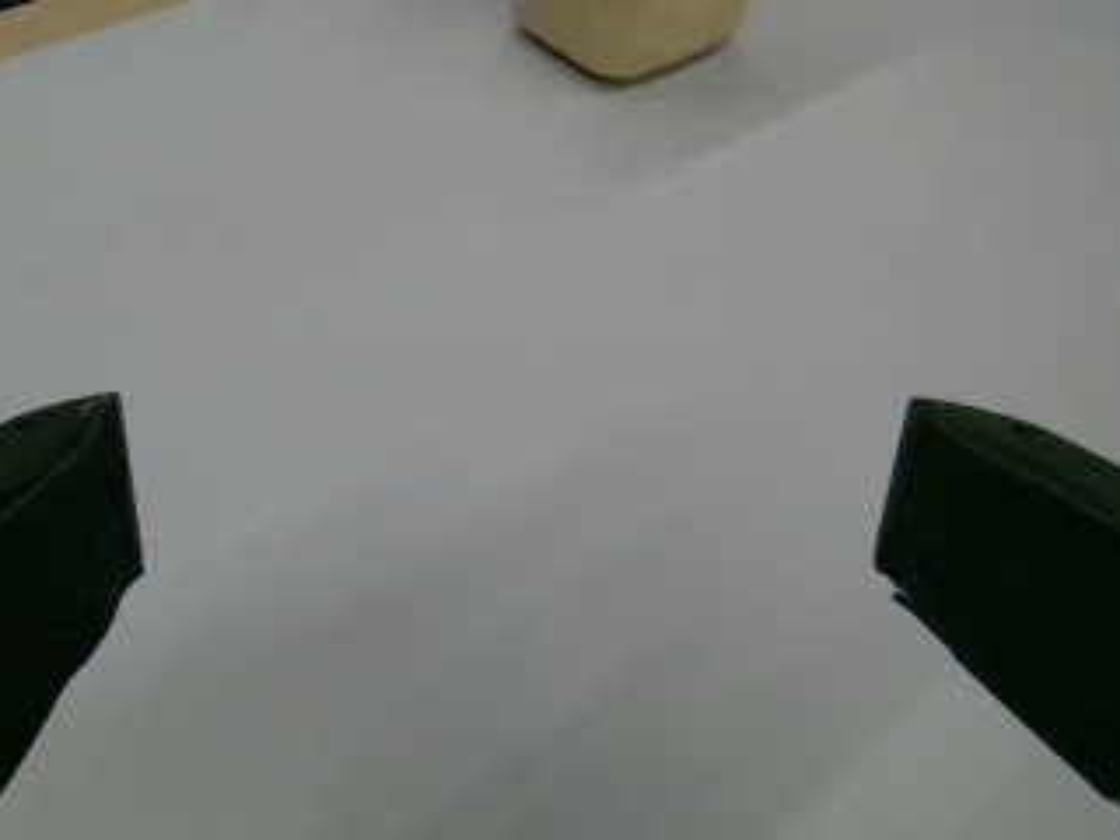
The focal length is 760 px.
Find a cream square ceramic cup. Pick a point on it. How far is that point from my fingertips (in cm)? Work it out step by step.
Where the fingertips would meet: pixel (520, 470), depth ≈ 11.4 cm
Cream square ceramic cup: pixel (621, 36), depth ≈ 29.4 cm
Ahead = object depth − fingertip depth = 29.4 − 11.4 = 18.0 cm
Right of the fingertips ≈ 5.5 cm
Down from the fingertips ≈ -15.7 cm
Distance = √(ahead² + right² + down²) = √(18.0² + 5.5² + (-15.7)²) = 24.5 cm
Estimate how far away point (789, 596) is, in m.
0.185
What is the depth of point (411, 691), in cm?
17.4
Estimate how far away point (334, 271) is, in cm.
25.6
